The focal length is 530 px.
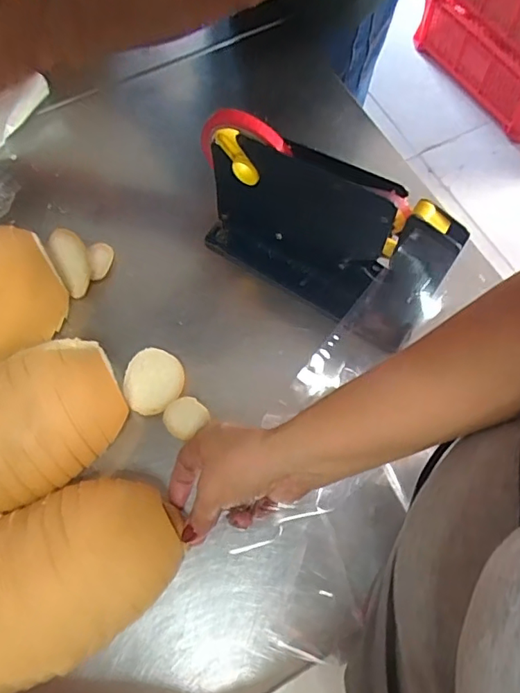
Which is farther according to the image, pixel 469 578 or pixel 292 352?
pixel 292 352

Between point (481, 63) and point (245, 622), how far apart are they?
148.9 cm

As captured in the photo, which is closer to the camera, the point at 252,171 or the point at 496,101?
the point at 252,171

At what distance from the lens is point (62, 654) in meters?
0.34

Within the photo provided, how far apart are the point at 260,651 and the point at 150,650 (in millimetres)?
83

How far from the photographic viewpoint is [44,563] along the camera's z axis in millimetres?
347

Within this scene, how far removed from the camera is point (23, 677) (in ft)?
1.12

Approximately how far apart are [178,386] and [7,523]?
16.5 centimetres

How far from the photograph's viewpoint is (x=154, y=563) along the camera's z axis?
1.226ft

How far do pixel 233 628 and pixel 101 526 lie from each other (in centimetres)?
13.3

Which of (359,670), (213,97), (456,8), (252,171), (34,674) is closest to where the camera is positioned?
(34,674)

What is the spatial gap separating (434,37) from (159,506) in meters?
1.54

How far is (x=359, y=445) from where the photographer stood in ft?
1.05

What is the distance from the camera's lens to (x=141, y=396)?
0.46 metres

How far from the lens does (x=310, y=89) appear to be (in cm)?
59.7

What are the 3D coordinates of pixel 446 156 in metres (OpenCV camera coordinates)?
(0.499, -0.511, 1.427)

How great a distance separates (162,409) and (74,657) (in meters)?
0.19

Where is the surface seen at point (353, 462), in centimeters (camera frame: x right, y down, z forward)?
(5.7, 7.1, 32.7)

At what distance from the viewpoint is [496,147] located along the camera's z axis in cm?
144.1

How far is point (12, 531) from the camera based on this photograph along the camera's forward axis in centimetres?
36.9

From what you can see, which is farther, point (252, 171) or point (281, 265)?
point (281, 265)

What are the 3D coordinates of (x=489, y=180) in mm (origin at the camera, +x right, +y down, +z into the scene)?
(610, -441, 1411)

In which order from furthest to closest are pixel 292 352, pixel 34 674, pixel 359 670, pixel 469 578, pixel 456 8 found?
pixel 456 8 > pixel 292 352 > pixel 359 670 > pixel 34 674 > pixel 469 578
